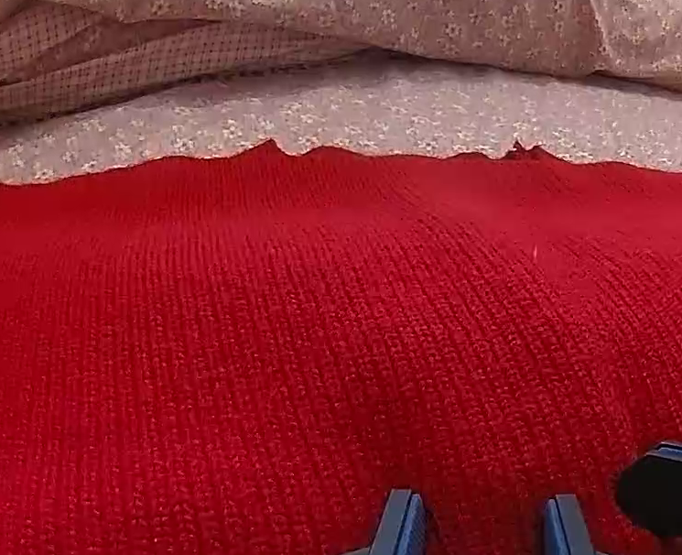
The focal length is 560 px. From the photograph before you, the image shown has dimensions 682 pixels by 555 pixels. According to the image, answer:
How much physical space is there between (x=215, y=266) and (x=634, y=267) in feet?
0.452

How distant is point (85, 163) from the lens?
11.53 inches

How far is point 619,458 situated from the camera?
12.0 centimetres

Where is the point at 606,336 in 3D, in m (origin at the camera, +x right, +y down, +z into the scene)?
(0.073, 0.015, 0.143)

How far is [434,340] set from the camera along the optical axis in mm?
141

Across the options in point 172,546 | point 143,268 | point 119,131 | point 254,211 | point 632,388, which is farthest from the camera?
point 119,131

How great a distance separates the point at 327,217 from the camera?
204 mm

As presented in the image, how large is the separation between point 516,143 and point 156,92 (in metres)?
0.244

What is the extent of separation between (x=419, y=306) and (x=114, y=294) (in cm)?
8.9

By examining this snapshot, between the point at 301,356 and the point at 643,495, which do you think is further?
the point at 301,356

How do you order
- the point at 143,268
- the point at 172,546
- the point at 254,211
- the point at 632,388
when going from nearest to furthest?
the point at 172,546 → the point at 632,388 → the point at 143,268 → the point at 254,211

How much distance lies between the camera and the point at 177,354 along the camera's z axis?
0.456 ft

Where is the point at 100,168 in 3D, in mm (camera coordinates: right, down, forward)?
(-135, -63, 288)

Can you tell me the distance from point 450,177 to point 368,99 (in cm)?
15.0

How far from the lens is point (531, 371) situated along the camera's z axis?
13.4cm

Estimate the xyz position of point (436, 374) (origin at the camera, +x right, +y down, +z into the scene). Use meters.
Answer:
(0.023, 0.023, 0.133)

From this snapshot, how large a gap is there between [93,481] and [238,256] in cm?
8.5

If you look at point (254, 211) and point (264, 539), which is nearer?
point (264, 539)

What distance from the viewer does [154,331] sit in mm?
145

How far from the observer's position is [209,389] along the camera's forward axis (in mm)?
131

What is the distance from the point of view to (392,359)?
0.137m

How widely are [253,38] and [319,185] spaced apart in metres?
0.194

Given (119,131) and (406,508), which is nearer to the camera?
(406,508)
